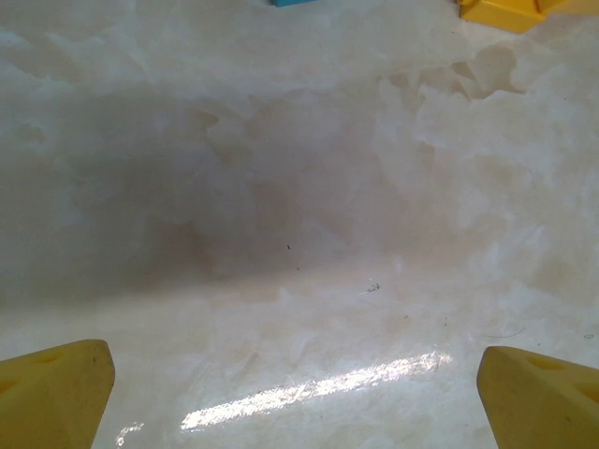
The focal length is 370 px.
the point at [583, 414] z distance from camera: 2.4 inches.
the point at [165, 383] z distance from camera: 6.1 inches.
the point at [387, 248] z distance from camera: 7.1 inches.
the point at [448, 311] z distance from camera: 7.4 inches.
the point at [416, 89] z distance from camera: 7.2 inches.
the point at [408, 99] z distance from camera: 7.1 inches.
